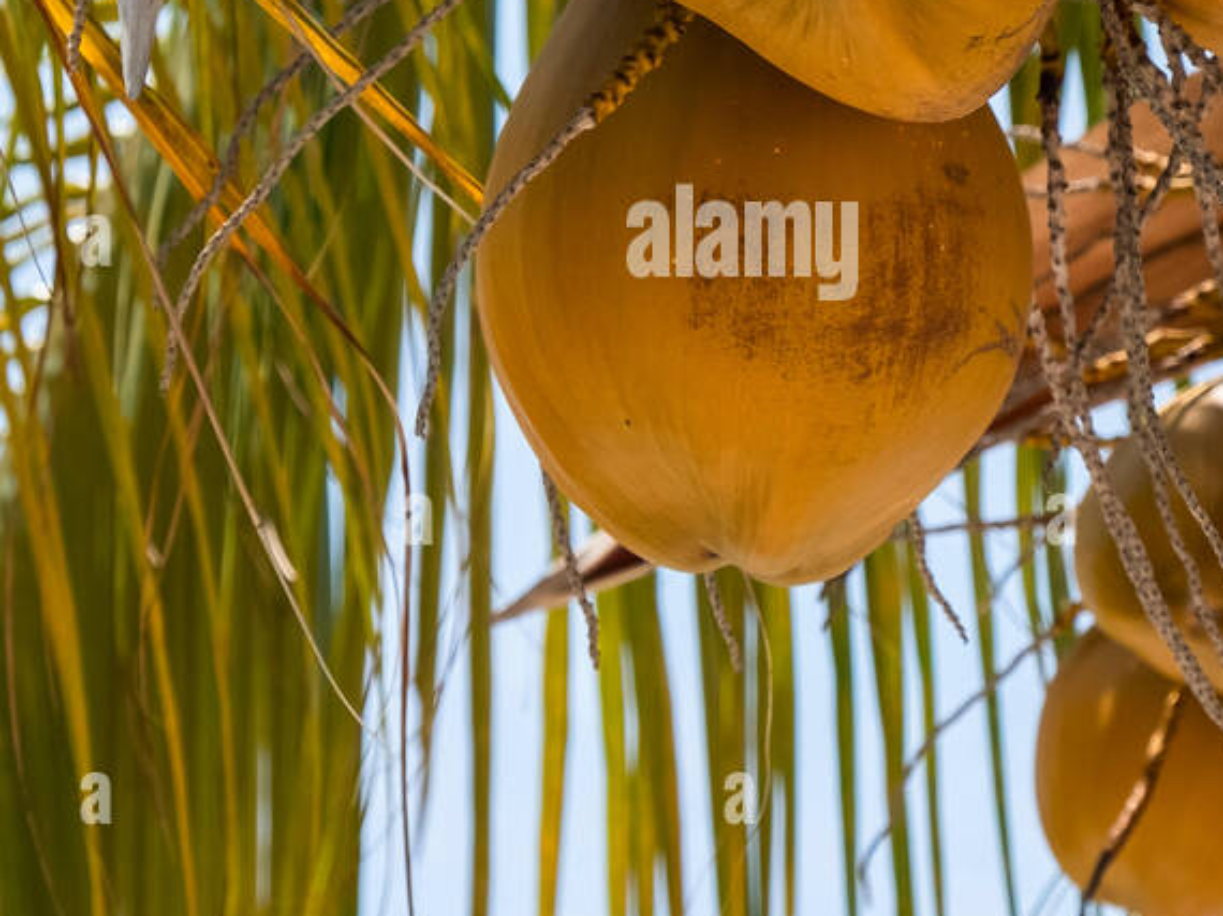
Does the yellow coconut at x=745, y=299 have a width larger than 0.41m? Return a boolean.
false
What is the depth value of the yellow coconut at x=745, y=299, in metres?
1.51
